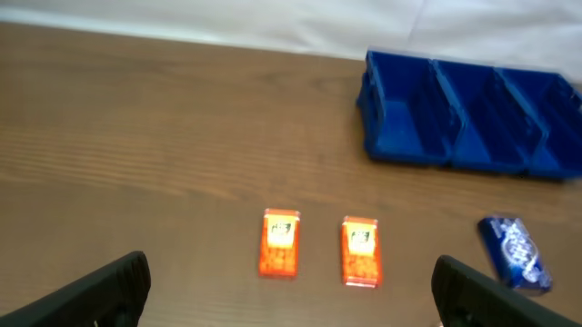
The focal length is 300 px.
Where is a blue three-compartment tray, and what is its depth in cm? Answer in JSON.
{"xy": [459, 114], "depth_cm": 34.4}
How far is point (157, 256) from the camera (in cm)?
28.2
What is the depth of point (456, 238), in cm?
32.7
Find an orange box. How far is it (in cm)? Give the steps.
Position in the image: (279, 240)
Edges: (261, 242), (297, 243)
Apparent span = sqrt((297 - 261)**2 + (243 - 242)**2) = 36 px
Physical span ~ 3.6 cm
Distance from the camera = focal length * physical span / apparent span = 300 * 3.6 / 36 = 30.0 cm
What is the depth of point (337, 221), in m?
0.327
